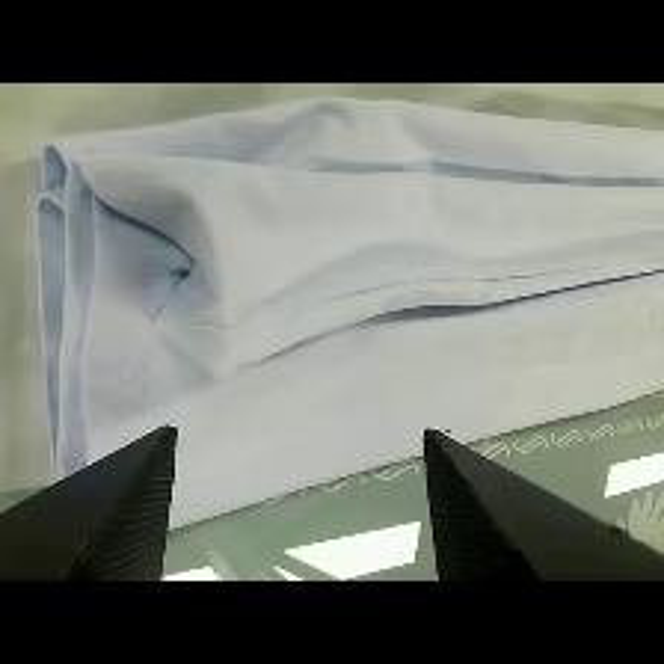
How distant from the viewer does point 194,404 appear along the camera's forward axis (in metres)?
0.270

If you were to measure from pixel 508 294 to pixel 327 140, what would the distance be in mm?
138

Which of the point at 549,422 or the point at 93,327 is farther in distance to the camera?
the point at 549,422

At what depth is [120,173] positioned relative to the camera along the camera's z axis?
0.232 metres

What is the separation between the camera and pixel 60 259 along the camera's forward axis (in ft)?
0.751

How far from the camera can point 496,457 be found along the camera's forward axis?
1.266ft

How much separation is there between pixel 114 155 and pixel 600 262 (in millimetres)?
287

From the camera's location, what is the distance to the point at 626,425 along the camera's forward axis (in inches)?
18.11

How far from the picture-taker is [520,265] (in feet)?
1.193

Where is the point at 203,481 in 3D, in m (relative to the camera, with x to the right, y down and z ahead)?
(-0.042, 0.054, 0.279)

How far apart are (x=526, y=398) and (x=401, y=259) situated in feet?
0.419

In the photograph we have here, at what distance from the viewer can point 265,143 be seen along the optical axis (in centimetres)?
26.3

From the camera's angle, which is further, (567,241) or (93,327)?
(567,241)

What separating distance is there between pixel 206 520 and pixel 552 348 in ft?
0.721

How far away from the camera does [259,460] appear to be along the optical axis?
293 millimetres

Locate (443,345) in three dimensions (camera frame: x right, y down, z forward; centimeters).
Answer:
(6.4, 0.1, 34.3)

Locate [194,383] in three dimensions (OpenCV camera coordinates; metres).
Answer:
(-0.043, 0.015, 0.268)

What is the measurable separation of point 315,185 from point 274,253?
32 mm

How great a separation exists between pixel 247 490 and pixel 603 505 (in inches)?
11.07

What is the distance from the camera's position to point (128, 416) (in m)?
0.255

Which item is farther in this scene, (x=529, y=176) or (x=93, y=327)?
(x=529, y=176)
